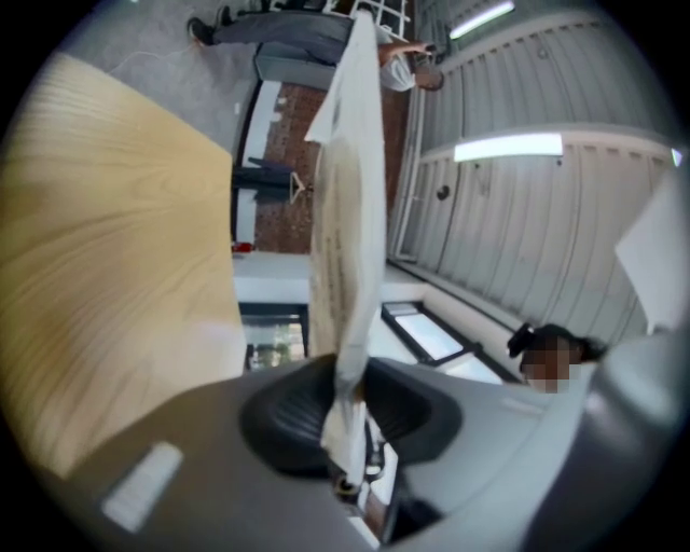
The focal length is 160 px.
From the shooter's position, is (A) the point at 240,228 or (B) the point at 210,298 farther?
(A) the point at 240,228

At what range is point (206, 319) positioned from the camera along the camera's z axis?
0.252m

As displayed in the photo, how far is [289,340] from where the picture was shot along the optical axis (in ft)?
4.595

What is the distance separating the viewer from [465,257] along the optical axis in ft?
6.111

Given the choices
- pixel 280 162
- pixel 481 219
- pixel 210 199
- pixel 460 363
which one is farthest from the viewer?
pixel 280 162

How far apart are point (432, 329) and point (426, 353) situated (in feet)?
2.334

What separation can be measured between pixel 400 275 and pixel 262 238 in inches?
85.45

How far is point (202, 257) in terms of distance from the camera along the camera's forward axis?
241mm

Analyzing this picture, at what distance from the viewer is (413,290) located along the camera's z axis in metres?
2.061

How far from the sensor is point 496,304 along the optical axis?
1.377m

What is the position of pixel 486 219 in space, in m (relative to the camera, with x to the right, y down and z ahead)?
(1.698, -0.698, 1.544)

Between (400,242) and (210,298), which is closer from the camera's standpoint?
(210,298)

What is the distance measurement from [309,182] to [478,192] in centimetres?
236.7

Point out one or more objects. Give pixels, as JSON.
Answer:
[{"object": "bag", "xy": [345, 204]}, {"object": "film", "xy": [347, 399]}]

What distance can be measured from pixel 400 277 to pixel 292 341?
1612mm

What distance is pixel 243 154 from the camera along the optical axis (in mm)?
1759

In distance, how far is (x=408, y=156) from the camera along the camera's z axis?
2.308m

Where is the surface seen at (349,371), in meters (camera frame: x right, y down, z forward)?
(0.002, 0.056, 0.088)
